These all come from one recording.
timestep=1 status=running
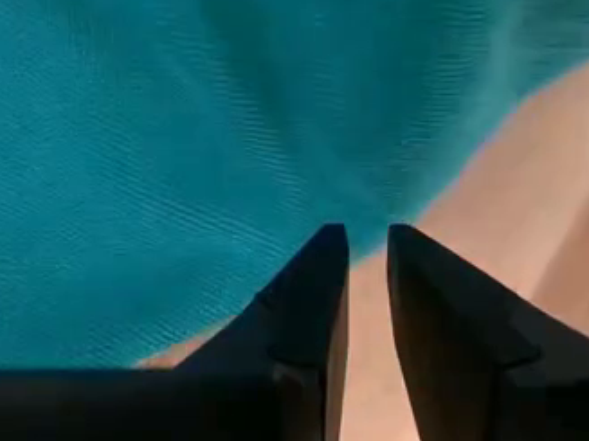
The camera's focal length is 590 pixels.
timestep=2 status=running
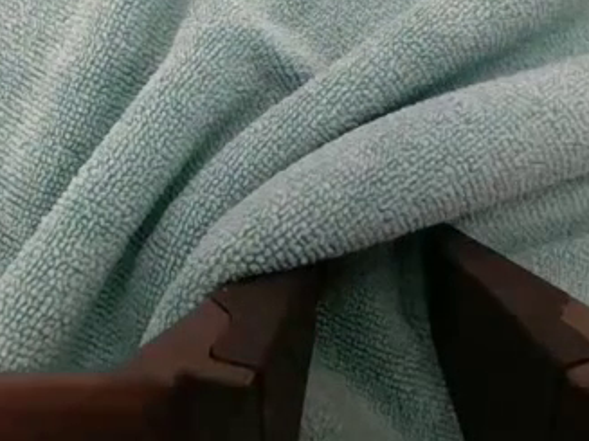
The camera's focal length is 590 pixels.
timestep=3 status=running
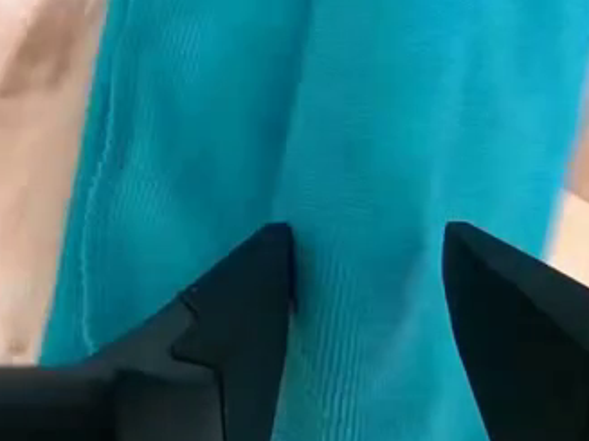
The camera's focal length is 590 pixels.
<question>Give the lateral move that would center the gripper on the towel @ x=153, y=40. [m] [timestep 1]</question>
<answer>left 0.049</answer>
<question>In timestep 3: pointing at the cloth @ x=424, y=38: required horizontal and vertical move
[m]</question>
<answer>right 0.011; up 0.037</answer>
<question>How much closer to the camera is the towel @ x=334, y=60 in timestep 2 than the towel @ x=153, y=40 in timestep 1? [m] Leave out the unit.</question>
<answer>0.028</answer>
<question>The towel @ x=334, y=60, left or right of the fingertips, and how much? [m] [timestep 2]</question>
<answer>left 0.008</answer>
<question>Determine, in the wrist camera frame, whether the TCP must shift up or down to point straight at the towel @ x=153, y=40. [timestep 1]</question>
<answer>up</answer>
